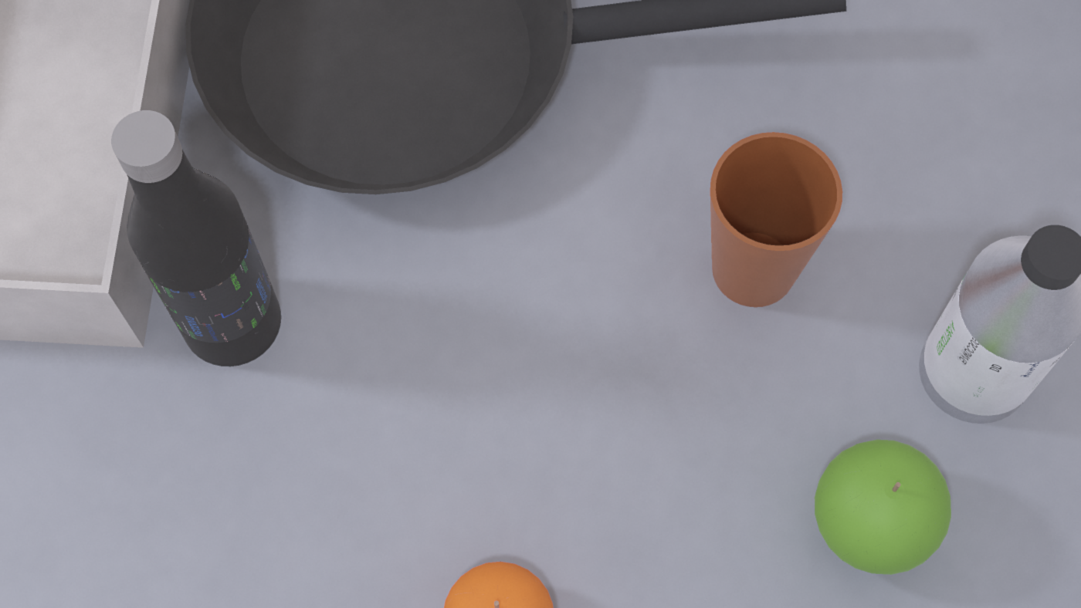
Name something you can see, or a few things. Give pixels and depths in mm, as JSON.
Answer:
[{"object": "bottle", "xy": [1005, 325], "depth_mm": 841}]

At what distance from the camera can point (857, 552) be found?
0.88 m

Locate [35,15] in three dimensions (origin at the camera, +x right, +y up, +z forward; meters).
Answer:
(-0.329, 0.188, 1.061)

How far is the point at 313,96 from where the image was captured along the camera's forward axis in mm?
1036

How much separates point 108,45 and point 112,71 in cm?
2.0

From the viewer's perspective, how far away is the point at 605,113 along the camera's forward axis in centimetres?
103.5

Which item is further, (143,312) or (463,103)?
(463,103)

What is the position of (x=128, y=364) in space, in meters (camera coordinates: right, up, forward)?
(-0.245, -0.036, 0.972)

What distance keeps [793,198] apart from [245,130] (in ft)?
1.10

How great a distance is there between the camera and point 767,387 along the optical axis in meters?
0.96

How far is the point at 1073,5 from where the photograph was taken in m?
1.06

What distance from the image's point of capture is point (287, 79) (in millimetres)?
1041

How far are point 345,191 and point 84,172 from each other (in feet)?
0.58

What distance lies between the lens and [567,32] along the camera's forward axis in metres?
1.00

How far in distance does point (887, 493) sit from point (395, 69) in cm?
41.3

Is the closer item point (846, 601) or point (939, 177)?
point (846, 601)

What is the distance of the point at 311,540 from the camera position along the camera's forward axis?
930 millimetres
